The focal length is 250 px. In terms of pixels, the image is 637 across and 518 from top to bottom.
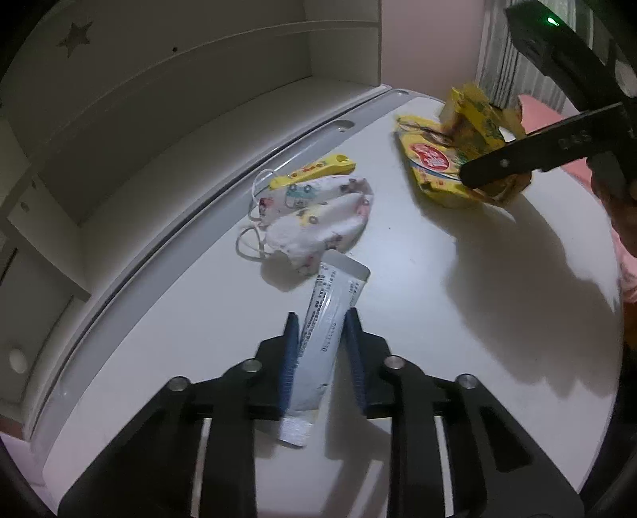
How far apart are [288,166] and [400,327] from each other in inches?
6.78

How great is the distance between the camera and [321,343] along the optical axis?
116 millimetres

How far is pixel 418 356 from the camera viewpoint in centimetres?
12.1

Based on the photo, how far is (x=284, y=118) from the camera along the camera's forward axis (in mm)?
281

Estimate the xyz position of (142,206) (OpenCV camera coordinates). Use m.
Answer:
(-0.191, -0.057, 0.210)

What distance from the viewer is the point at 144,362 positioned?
124 mm

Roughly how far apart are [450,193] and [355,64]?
0.33 meters

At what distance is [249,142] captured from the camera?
0.25 metres

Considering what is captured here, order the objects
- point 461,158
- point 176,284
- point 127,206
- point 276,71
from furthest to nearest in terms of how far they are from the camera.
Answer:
point 276,71
point 127,206
point 461,158
point 176,284

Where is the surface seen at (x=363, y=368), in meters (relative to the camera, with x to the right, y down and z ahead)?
(0.015, 0.039, 0.079)

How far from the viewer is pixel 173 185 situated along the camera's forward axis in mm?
222

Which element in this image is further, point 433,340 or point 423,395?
point 433,340

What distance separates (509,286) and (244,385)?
17.6cm

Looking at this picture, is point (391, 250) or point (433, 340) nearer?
point (433, 340)

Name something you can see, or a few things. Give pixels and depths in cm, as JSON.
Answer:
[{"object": "white tube", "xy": [325, 315], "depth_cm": 12.2}, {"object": "yellow tag", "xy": [315, 171], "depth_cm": 19.5}, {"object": "patterned face mask", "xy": [319, 215], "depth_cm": 15.6}, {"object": "yellow wrapper", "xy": [450, 159], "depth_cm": 18.9}]

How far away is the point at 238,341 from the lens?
5.20 inches

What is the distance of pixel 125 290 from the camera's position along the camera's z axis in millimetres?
157

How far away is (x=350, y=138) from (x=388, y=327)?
201mm
